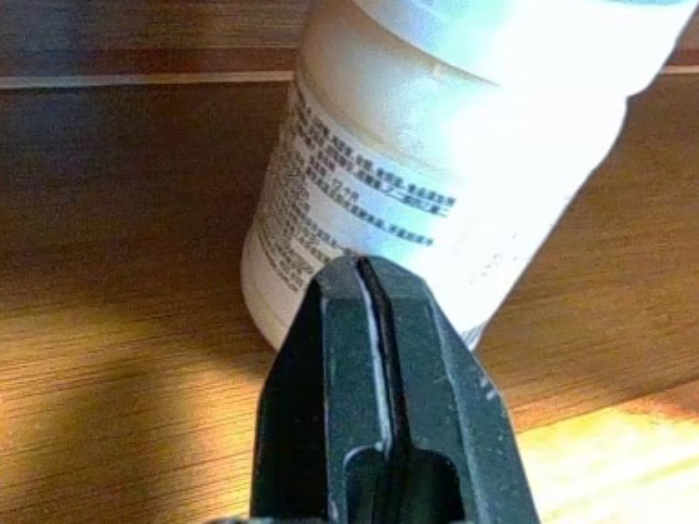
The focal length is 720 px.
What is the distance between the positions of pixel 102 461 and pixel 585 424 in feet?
0.40

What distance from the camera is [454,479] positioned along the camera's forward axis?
0.07 m

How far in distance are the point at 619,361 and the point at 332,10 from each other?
5.62 inches

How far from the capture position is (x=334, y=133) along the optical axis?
12.7 cm

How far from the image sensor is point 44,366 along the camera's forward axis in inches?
6.21

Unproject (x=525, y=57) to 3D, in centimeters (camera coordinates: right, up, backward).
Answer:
(2.6, 3.1, -10.8)

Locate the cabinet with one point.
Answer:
(150, 188)

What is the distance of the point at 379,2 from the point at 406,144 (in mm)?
23

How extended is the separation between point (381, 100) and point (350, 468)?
0.07 m

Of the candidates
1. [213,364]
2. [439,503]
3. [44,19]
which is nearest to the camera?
[439,503]

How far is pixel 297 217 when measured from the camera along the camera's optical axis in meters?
0.14

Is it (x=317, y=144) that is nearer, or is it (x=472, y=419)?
(x=472, y=419)

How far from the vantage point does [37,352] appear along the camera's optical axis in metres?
0.16

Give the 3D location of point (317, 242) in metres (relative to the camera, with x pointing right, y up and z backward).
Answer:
(-0.006, 0.004, -0.134)

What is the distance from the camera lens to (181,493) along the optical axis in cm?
14.5

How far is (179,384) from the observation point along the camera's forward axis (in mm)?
164

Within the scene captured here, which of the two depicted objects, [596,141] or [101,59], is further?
[101,59]

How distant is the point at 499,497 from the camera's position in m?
0.07
